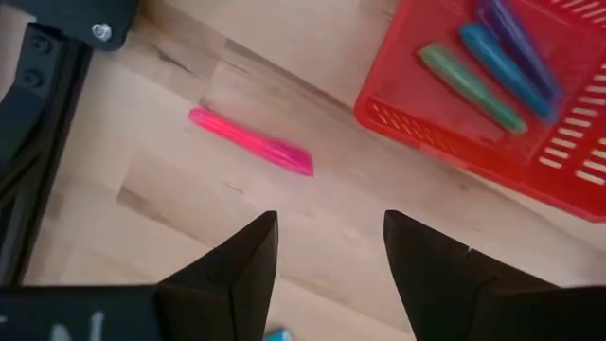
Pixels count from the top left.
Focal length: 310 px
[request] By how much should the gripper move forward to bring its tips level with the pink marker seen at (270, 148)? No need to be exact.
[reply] 102 millimeters forward.
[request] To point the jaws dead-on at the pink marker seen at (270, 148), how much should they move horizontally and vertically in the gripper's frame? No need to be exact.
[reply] 34 millimeters to the left and 1 millimeter up should do it.
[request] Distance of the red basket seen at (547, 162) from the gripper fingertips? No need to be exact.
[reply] It's 175 millimeters.
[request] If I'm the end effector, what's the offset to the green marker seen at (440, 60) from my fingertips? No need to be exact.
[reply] The green marker seen at (440, 60) is 72 millimeters to the right, 57 millimeters up and 103 millimeters forward.
